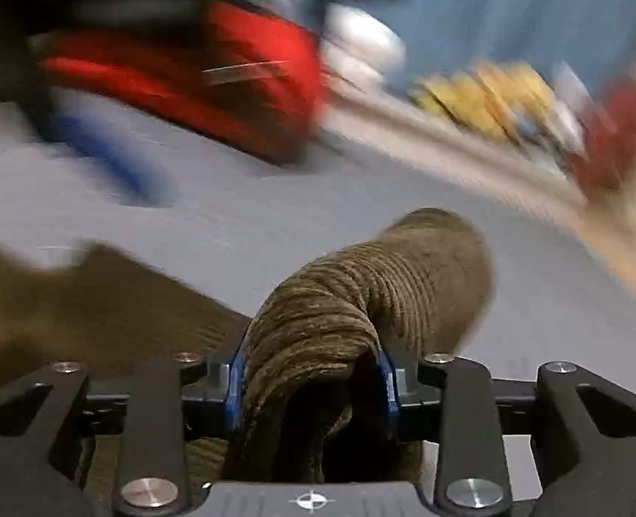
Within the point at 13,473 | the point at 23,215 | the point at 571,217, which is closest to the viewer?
the point at 13,473

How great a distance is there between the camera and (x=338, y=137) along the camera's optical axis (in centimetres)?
150.8

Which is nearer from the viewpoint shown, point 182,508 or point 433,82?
point 182,508

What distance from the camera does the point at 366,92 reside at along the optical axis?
150.7 cm

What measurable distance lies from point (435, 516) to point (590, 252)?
4.959 feet

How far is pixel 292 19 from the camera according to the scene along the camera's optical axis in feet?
3.76

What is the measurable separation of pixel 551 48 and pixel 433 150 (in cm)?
87.9

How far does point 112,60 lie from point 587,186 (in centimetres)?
132.6

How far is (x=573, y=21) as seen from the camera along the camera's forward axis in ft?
6.23

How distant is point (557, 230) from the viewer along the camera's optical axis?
1.46 metres

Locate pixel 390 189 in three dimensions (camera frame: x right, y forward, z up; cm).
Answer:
(15.6, 118.5, 14.7)

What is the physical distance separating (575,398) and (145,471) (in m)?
0.07

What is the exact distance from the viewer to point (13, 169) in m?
0.58

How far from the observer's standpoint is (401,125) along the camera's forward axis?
1.52 meters

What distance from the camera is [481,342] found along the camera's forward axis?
64.0 centimetres

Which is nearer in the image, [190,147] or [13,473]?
[13,473]

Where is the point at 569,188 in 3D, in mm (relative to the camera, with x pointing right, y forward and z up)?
(742, 1510, 192)

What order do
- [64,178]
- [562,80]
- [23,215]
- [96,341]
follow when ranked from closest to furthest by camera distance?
[96,341] → [23,215] → [64,178] → [562,80]

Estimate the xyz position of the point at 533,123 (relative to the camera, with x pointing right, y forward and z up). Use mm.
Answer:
(677, 1610, 412)

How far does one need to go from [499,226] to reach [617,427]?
123.6 centimetres

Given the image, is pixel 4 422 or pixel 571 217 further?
pixel 571 217

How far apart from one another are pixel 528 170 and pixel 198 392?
1.58 metres

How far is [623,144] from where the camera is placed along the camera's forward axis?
141.7cm
